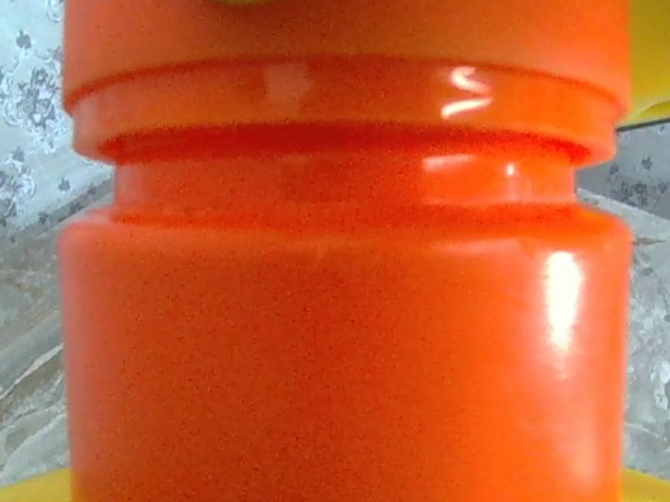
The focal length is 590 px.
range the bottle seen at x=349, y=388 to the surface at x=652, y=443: 41.5 centimetres
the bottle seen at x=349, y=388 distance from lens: 4.5 centimetres
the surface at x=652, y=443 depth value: 38.5 centimetres
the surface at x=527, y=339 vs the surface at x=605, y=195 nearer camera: the surface at x=527, y=339
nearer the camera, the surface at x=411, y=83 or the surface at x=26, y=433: the surface at x=411, y=83
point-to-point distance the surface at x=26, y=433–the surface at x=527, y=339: 38.7 centimetres
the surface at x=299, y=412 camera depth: 4.6 centimetres
